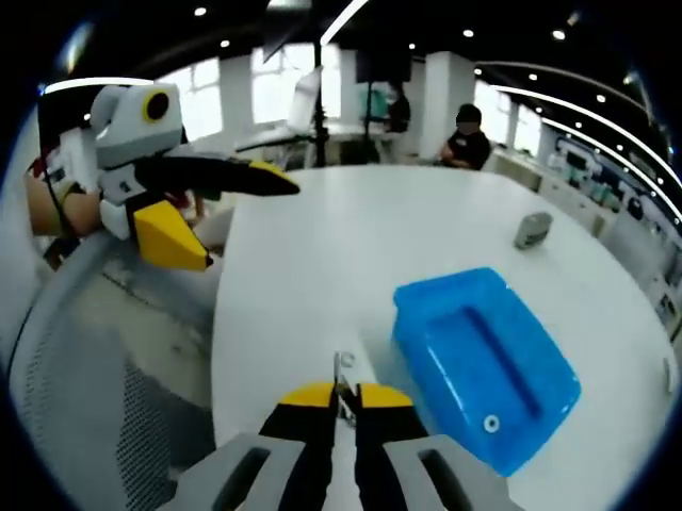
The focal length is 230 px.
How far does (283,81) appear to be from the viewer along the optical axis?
8.625 feet

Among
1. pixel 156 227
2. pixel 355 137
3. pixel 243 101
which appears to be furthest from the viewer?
pixel 243 101

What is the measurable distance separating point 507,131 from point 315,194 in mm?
5943

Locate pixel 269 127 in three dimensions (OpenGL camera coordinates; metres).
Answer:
(-1.281, 2.454, -3.112)

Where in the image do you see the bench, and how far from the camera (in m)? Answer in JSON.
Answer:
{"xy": [352, 245], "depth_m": 0.325}

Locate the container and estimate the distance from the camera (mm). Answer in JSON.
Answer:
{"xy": [469, 340], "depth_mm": 196}

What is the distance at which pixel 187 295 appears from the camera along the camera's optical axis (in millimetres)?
211

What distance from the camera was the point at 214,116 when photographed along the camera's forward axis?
2.684 meters

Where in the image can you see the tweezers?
[340, 379]

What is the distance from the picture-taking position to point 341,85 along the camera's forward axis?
2989 mm

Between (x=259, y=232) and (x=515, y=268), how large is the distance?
427 mm

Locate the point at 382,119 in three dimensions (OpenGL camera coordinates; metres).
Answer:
(0.294, 1.190, -1.462)

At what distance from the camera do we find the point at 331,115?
130.99 inches

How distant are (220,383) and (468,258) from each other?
35.5 cm

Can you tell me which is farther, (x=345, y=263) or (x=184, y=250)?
(x=345, y=263)

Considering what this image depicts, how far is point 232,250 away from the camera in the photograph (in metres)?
0.313

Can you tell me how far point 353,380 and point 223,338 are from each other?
13.4 centimetres

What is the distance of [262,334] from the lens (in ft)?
0.673

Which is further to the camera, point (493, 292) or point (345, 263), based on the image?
point (345, 263)

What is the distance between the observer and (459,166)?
61.55 inches
